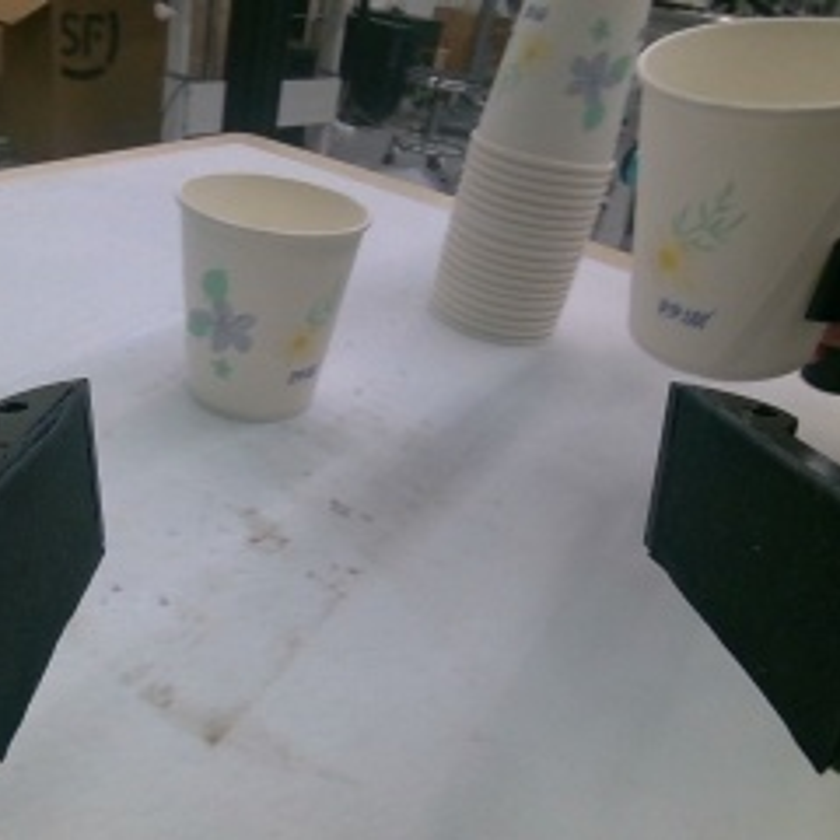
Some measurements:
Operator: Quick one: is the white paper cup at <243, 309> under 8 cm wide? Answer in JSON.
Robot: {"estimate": true}
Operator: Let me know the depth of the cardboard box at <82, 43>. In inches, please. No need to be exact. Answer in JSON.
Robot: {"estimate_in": 93}
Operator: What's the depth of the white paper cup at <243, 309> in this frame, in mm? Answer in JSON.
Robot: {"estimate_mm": 271}
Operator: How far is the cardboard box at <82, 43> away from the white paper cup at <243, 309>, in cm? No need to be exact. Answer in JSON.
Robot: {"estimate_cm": 247}
